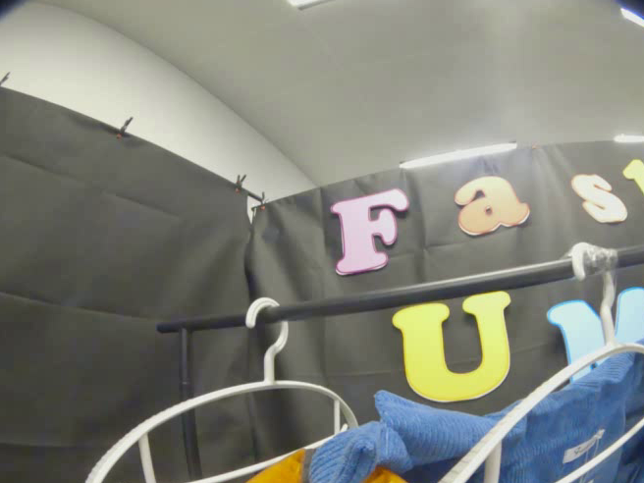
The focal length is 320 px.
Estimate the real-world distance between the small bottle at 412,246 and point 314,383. I can't find the small bottle in this picture.
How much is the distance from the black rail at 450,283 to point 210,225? 1.07 metres
